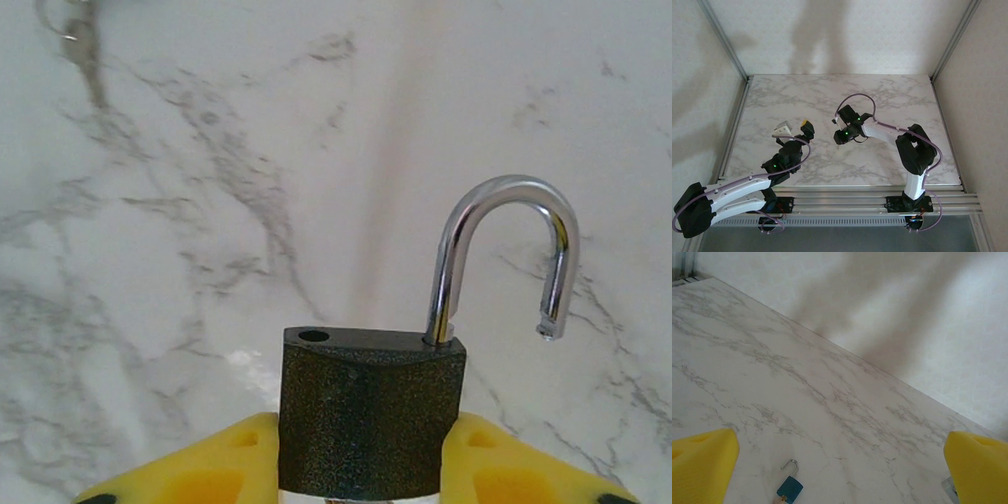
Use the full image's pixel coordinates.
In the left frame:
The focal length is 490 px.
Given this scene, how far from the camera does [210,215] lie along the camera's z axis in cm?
15.5

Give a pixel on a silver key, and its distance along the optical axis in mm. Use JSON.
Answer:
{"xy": [88, 51], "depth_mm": 167}

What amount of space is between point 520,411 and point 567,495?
0.069m

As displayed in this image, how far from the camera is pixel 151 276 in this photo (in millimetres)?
163

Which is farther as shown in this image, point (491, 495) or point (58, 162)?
point (58, 162)

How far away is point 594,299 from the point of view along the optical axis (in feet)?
0.395

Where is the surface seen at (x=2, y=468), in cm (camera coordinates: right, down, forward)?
(-12.8, 8.4, 18.9)

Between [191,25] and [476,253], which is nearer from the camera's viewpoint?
[476,253]

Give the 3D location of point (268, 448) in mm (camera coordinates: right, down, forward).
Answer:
(-11, 31, 77)

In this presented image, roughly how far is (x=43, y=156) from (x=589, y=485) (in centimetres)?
18.9

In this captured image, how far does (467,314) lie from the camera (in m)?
0.131

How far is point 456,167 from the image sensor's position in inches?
5.12

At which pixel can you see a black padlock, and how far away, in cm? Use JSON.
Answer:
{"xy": [372, 416], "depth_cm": 7.9}

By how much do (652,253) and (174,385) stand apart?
0.147 meters

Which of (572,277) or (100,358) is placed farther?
(100,358)

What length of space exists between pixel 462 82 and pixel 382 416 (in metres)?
0.091

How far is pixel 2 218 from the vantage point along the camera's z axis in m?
0.182

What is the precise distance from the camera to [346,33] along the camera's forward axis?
138 mm

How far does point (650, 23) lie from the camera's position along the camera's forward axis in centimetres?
11.4
